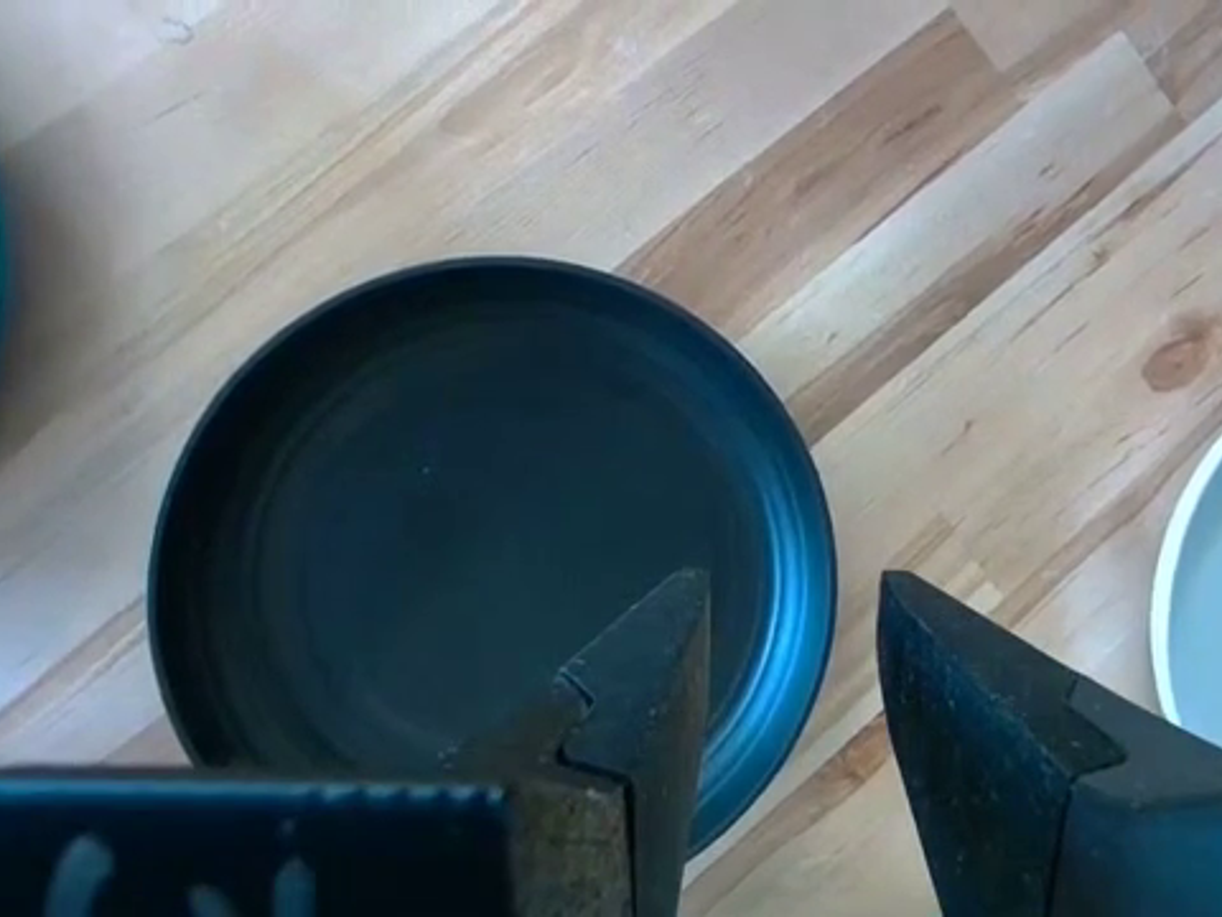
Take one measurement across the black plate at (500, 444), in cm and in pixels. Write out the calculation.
Physical size ≈ 19.4 cm
Edges: (174, 477), (833, 592)
Size in the image = √((833 − 174)² + (592 − 477)²) = 669 px
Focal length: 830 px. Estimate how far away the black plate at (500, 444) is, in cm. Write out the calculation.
Depth = focal length × physical size / size in the image = 830 × 19.4 / 669 = 24.1 cm
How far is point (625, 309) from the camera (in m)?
0.25
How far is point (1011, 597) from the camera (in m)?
0.30
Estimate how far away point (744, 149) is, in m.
0.28
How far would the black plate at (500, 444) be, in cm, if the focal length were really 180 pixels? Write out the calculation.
Depth = focal length × physical size / size in the image = 180 × 19.4 / 669 = 5.2 cm
